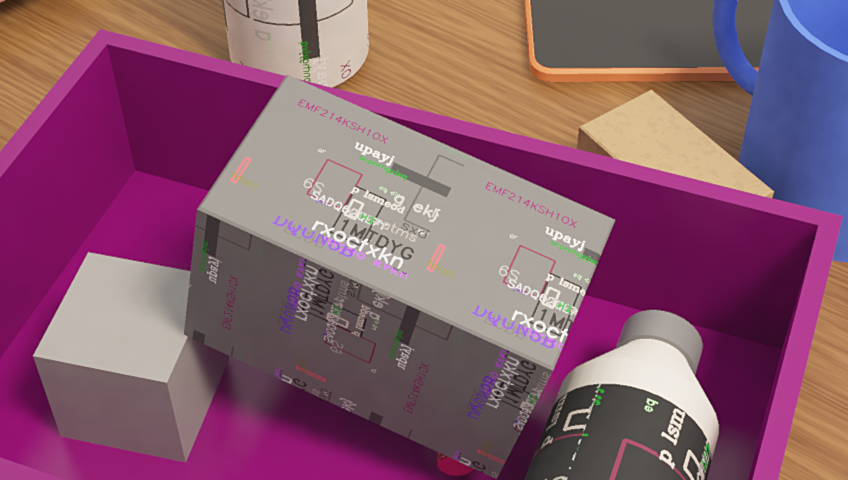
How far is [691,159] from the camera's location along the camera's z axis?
585 mm

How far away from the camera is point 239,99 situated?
56.9 cm

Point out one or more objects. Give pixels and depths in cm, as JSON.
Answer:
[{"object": "block", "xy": [128, 360], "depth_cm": 49.6}]

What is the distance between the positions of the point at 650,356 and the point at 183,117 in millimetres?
223

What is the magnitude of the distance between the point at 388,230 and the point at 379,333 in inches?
1.30

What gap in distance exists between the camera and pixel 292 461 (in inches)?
20.70

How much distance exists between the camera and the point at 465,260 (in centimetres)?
45.0

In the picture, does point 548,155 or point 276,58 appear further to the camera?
point 276,58

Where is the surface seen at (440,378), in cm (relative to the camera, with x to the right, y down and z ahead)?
(0.5, 4.5, 46.0)

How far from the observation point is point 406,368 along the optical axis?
1.520ft

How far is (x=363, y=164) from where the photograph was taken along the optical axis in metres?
0.464

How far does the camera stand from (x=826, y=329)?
569 mm

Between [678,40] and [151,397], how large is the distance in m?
0.316

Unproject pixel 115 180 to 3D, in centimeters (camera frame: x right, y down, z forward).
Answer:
(-13.2, -2.6, 61.2)

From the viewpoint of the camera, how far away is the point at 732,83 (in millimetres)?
667

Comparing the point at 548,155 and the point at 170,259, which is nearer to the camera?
the point at 548,155

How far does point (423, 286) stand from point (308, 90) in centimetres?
8.4

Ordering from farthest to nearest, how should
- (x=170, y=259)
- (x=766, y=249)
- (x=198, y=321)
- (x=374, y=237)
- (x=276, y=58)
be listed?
1. (x=276, y=58)
2. (x=170, y=259)
3. (x=766, y=249)
4. (x=198, y=321)
5. (x=374, y=237)
